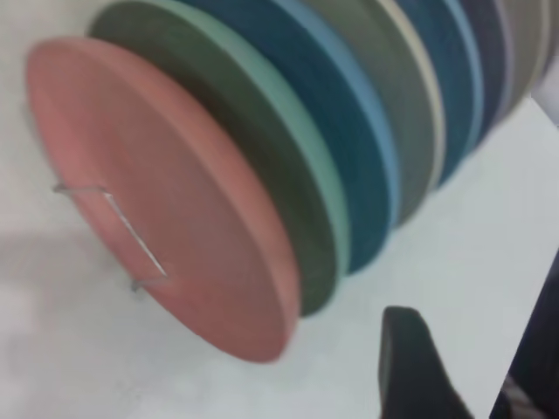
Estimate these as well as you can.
Operator: From where this photo was taken, how far away is the spot at [431, 217], in inches? Reply in plain English.
Robot: In this image, the depth of the spot at [431, 217] is roughly 20.2 inches.
Operator: Need depth of the spot at [60, 293] from the camera. Measure in inches. Reply in plain English.
Robot: The depth of the spot at [60, 293] is 14.1 inches.
Operator: Where along the depth axis is the spot at [12, 328], counting from the camera, in inches? Reply in plain English.
Robot: The spot at [12, 328] appears at a camera distance of 13.6 inches.
Operator: Can you tell how far the spot at [238, 18] is from the camera, in inches? Reply in plain English.
Robot: From the viewpoint of this photo, the spot at [238, 18] is 9.3 inches away.
Operator: I need to know which is nearer the camera, the spot at [118, 209] or the spot at [348, 330]. Reply in plain English.
Robot: In the depth comparison of the spot at [118, 209] and the spot at [348, 330], the closer one is the spot at [118, 209].
